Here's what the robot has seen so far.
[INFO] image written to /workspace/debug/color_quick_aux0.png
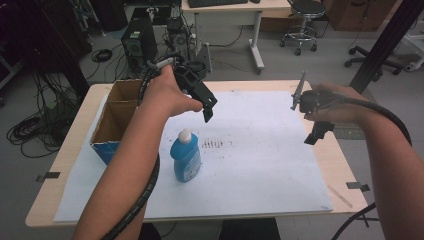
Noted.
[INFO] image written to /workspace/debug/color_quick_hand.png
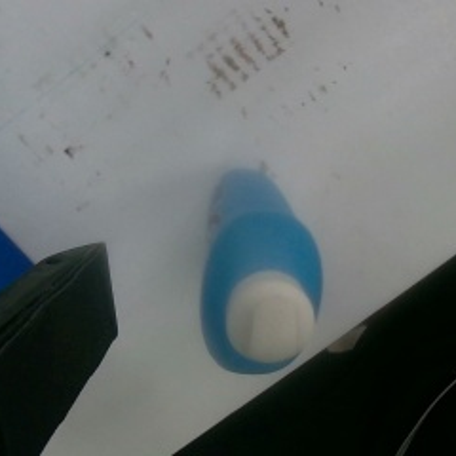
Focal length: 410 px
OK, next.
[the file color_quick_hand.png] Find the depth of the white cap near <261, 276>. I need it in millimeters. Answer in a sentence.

From where the picture was taken, the white cap near <261, 276> is about 156 millimetres away.

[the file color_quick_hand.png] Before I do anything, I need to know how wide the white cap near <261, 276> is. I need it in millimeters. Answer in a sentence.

From the image, the width of the white cap near <261, 276> is estimated at 32 millimetres.

